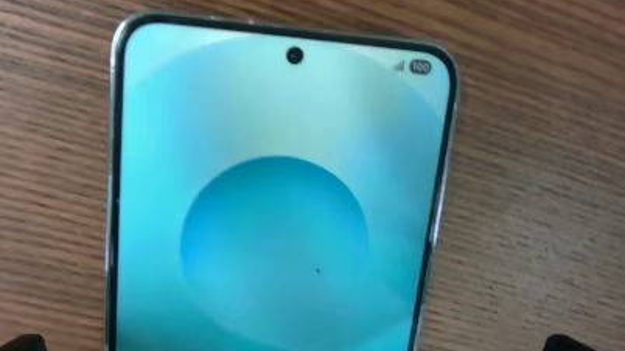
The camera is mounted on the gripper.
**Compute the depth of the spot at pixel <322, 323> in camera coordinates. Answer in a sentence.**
The spot at pixel <322, 323> appears at a camera distance of 11.6 cm.

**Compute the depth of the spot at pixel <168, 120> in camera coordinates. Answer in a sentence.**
The spot at pixel <168, 120> appears at a camera distance of 10.3 cm.

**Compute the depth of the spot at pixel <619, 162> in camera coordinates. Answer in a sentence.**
The spot at pixel <619, 162> appears at a camera distance of 13.1 cm.

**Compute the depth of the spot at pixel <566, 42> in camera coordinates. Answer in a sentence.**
The spot at pixel <566, 42> appears at a camera distance of 12.2 cm.

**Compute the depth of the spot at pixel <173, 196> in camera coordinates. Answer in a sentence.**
The spot at pixel <173, 196> appears at a camera distance of 10.6 cm.

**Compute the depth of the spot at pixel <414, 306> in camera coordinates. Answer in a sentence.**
The spot at pixel <414, 306> appears at a camera distance of 12.1 cm.

